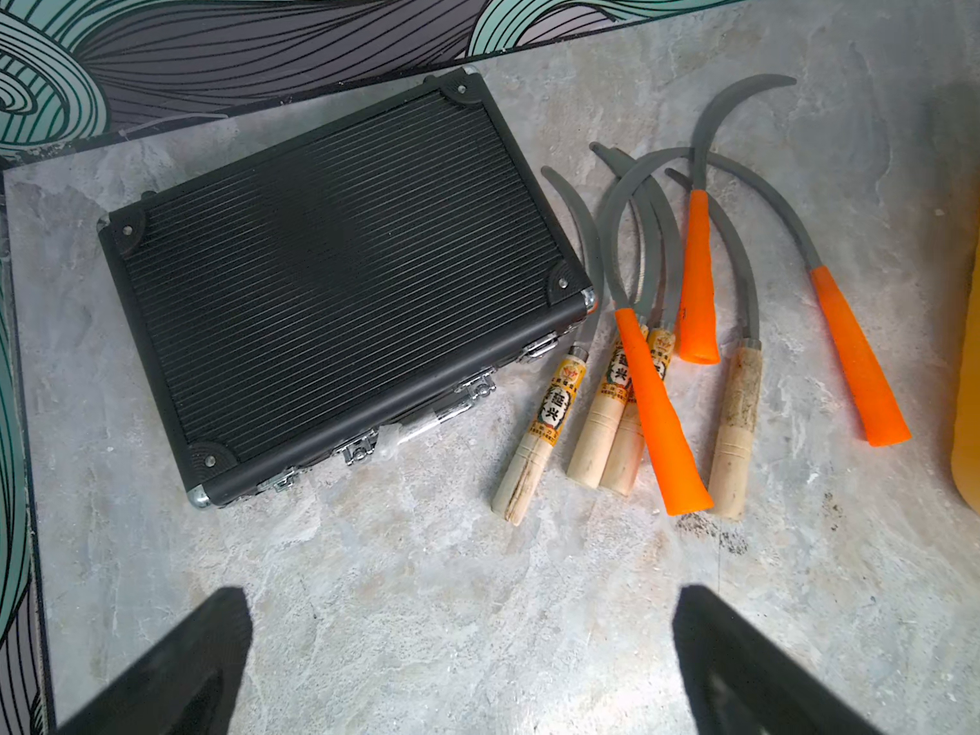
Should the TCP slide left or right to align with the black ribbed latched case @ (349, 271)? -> left
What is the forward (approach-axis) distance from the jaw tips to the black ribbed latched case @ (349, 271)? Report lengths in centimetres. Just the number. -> 23.0
